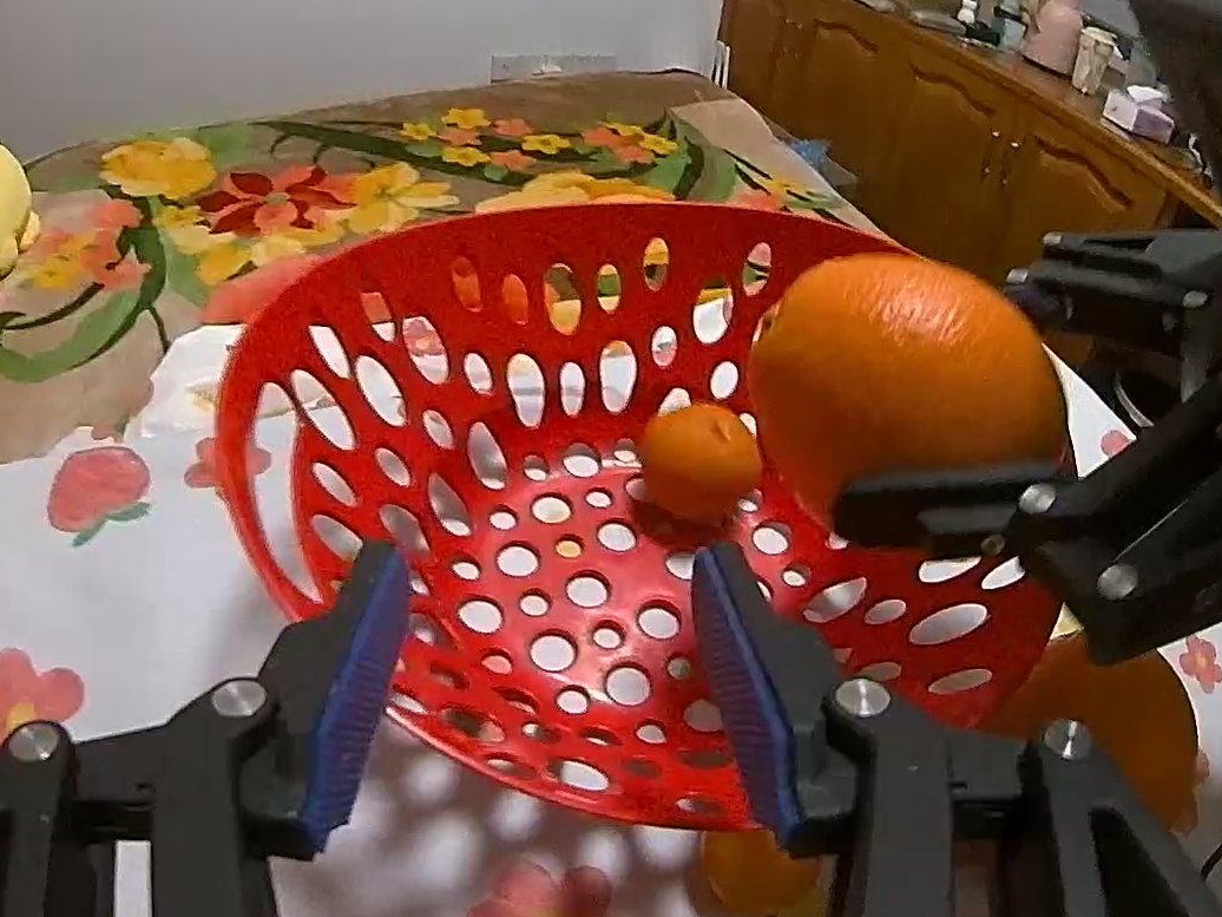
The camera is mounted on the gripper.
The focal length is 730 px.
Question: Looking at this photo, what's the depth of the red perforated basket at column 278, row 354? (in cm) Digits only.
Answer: 19.2

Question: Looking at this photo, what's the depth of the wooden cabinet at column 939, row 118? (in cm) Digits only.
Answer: 140.3

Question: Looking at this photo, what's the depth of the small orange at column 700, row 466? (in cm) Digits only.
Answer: 24.7

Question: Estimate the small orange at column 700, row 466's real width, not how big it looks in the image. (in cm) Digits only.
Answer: 4.3

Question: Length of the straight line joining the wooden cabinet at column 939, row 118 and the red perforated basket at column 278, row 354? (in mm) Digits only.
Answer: 1636

